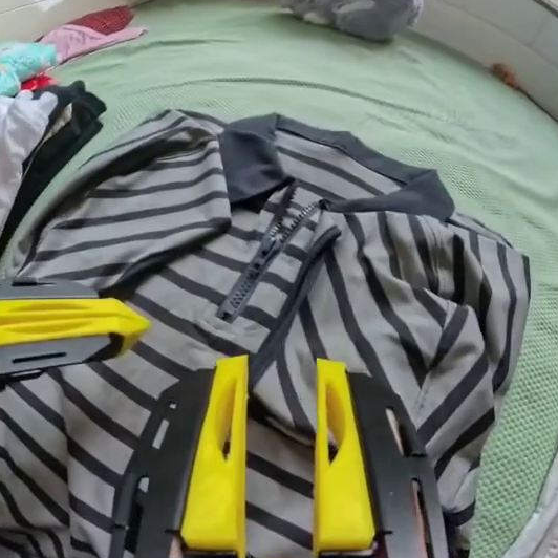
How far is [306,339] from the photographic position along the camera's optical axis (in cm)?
20.7

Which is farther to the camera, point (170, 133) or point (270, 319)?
point (170, 133)

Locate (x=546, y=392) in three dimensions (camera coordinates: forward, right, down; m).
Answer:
(0.205, 0.275, 0.091)

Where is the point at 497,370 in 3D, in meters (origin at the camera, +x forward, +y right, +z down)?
(0.198, 0.187, 0.065)

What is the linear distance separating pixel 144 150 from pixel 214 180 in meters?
0.096

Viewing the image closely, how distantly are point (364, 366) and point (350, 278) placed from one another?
78 mm

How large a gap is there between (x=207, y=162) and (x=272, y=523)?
34.4 centimetres

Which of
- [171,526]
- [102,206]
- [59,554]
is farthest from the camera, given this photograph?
[102,206]

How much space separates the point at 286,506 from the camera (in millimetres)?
148

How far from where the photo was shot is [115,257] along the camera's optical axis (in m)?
0.259

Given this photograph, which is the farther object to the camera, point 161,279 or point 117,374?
point 161,279

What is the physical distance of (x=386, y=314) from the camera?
21.4cm

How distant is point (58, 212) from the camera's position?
0.270 metres

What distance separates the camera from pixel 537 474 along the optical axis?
16.3cm

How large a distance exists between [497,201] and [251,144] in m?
0.328

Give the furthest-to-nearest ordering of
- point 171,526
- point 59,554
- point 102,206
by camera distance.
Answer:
point 102,206
point 59,554
point 171,526

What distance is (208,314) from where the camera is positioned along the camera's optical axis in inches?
9.32

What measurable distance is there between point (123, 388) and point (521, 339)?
1.164 ft

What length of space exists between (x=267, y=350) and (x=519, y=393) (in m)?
0.242

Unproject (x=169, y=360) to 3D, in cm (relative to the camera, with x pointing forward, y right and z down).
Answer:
(21.0, -8.5, 5.8)

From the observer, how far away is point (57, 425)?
0.180 metres

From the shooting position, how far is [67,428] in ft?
0.584
